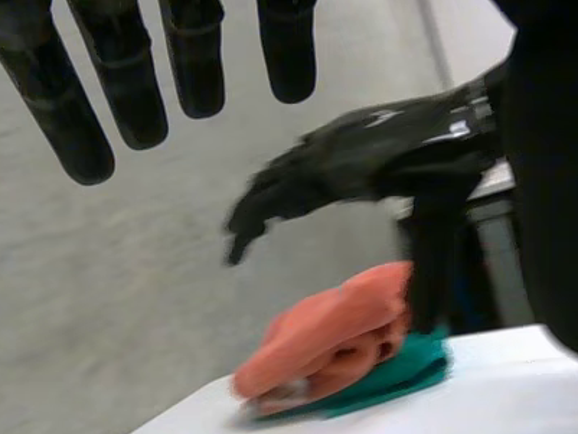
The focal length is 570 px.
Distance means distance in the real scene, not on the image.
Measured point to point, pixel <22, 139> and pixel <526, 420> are 71 centimetres apart.
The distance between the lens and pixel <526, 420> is 45 centimetres.
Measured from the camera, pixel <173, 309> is 93 centimetres away.
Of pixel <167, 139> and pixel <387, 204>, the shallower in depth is pixel <167, 139>.
